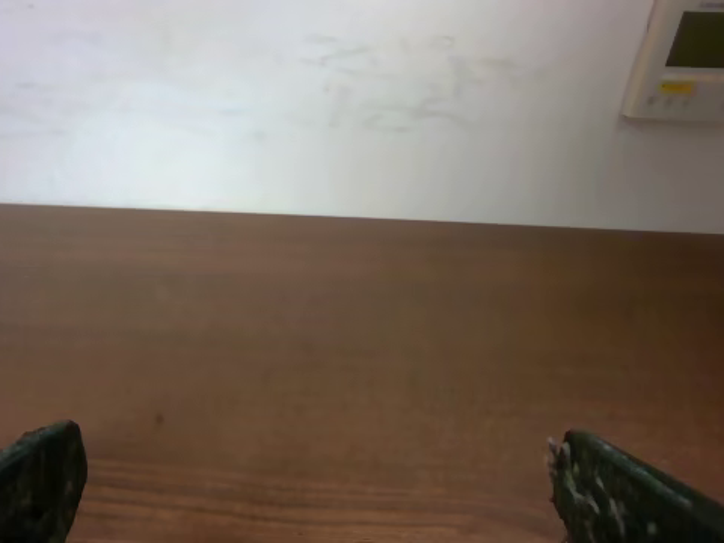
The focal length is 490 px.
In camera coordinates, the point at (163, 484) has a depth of 271 millimetres.
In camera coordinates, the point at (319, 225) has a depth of 597 millimetres.
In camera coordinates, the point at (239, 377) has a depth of 353 millimetres.
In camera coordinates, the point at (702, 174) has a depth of 621 millimetres.
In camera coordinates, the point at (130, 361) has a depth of 358 millimetres.
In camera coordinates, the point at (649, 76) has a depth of 550 millimetres.
